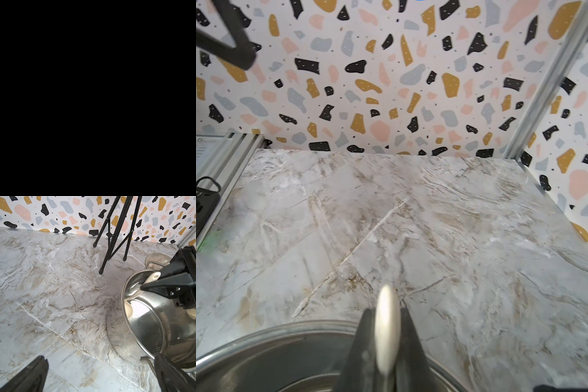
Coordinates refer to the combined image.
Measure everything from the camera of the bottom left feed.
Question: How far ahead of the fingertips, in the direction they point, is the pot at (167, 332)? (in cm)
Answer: Approximately 26.3 centimeters

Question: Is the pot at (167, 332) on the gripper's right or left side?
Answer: Right

